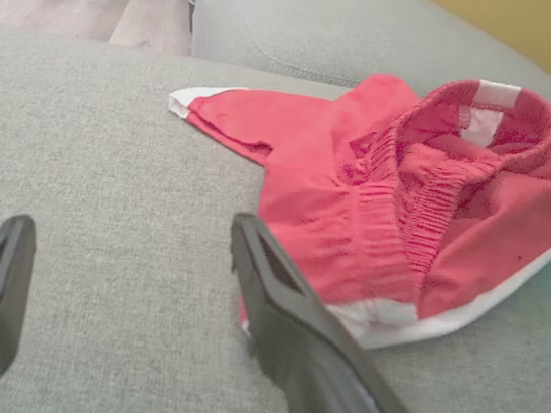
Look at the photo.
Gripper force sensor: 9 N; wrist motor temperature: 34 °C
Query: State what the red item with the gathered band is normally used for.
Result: Being worn as clothing
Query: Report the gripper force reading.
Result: The gripper force reading is 9 N.
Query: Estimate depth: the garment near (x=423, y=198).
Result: 249 mm
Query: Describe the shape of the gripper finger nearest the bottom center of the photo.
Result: Long and tapered
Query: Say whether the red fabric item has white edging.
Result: Yes, the red fabric item has white edging.
